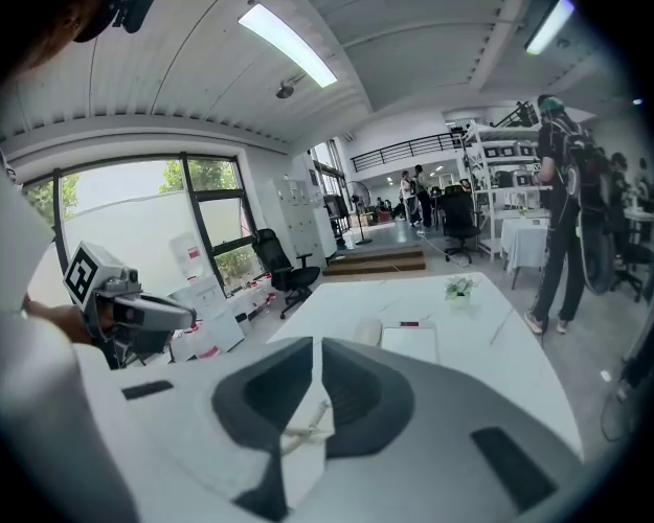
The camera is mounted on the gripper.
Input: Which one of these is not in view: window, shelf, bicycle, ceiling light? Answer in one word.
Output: Bicycle
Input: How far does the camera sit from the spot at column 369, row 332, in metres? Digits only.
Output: 0.3
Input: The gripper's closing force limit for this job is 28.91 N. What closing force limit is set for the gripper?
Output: The closing force limit is set to 28.91 N.
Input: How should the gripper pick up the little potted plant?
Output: Grip it gently by its pot and keep it upright so the leaves aren't crushed.
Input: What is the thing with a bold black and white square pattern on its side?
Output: It is a white cube-shaped marker mounted on a hand-held device.
